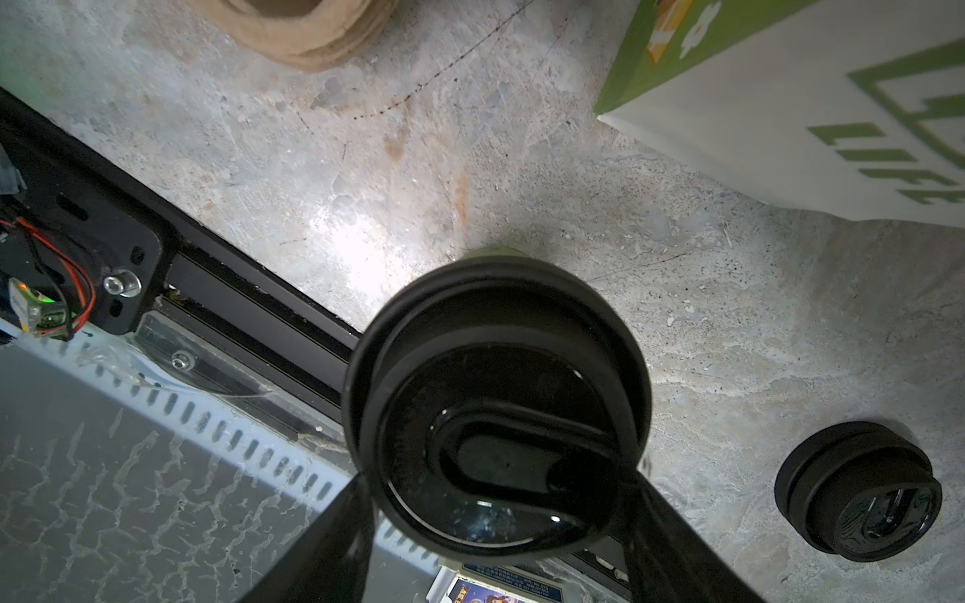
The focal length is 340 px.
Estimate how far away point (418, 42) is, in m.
0.165
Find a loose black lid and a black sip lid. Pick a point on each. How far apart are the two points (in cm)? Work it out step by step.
Loose black lid: pixel (856, 490), depth ≈ 20.7 cm
Black sip lid: pixel (496, 407), depth ≈ 8.0 cm
Offset in the image plane ≈ 23.6 cm
Depth offset = 20.7 - 8.0 = 12.7 cm
Total distance = √(offset in the image plane² + depth offset²) = √(23.6² + 12.7²) = 26.8 cm
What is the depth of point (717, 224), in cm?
19.1
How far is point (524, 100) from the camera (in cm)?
17.3
